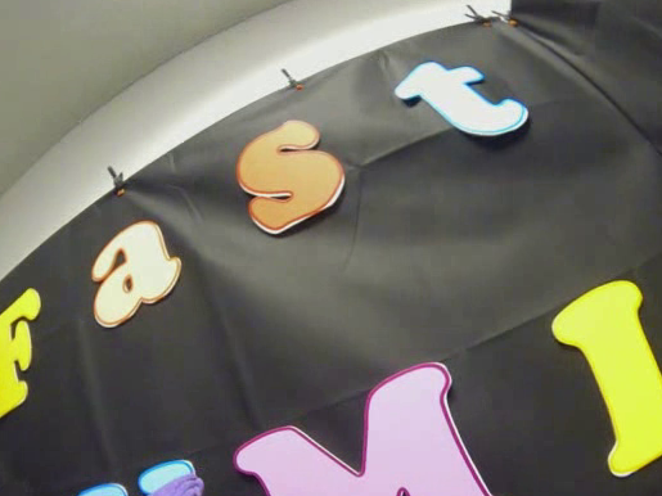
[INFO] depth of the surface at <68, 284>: 79.7 cm.
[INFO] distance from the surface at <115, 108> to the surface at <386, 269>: 184.5 cm.
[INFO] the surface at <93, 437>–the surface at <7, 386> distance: 35.8 cm.
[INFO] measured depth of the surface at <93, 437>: 58.7 cm.
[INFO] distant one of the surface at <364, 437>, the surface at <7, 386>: The surface at <7, 386>.
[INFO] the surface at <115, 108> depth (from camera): 176.9 cm.
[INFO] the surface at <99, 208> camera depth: 90.7 cm.
